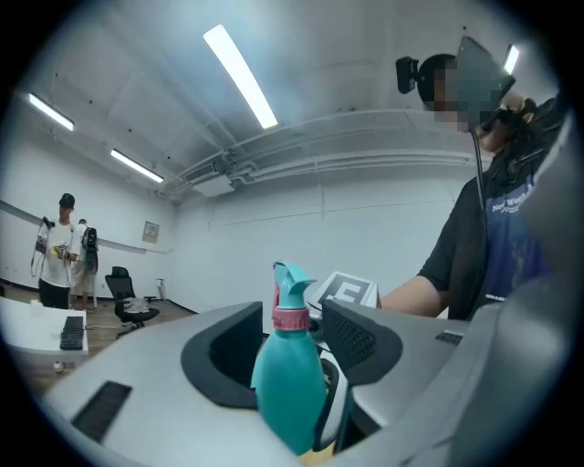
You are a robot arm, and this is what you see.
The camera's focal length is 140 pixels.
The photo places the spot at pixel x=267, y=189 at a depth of 3.12m.
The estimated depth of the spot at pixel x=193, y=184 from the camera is 2.87m.
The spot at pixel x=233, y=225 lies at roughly 3.15m from the camera.
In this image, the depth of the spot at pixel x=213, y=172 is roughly 2.54m.
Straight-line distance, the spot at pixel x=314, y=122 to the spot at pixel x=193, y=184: 3.09m.
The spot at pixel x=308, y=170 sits 2.36m from the camera.
